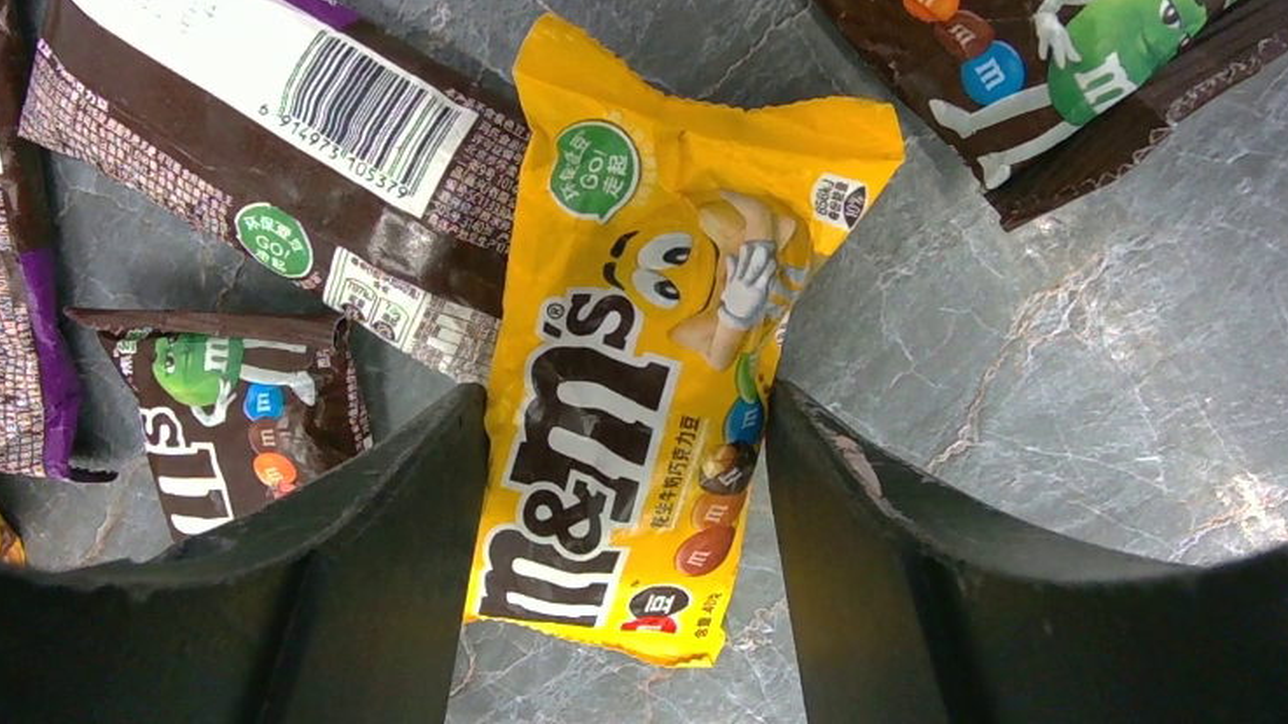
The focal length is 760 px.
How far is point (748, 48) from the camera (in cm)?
13.4
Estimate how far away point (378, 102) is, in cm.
13.0
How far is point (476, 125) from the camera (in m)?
0.13
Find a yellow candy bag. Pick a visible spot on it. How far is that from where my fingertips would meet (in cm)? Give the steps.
Where the fingertips would meet: pixel (624, 401), depth ≈ 14.9 cm
Yellow candy bag: pixel (652, 392), depth ≈ 12.6 cm
Forward = object depth - fingertip depth = 12.6 - 14.9 = -2.3 cm
Right of the fingertips ≈ 0.5 cm
Down from the fingertips ≈ -0.4 cm
Distance = √(forward² + right² + down²) = √((-2.3)² + 0.5² + (-0.4)²) = 2.4 cm
